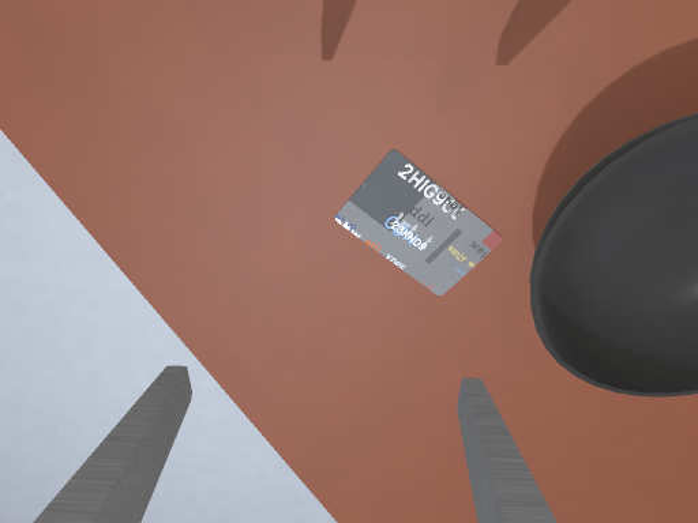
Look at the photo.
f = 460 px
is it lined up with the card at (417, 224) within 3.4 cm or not No
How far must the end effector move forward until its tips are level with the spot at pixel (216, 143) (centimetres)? Approximately 15.4 cm
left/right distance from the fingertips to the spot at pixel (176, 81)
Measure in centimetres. Left by 8.9 cm
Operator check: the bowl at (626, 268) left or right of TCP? Right
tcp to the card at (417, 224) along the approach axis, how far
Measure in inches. Approximately 6.0 in
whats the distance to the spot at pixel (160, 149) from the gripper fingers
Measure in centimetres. Approximately 18.8 cm
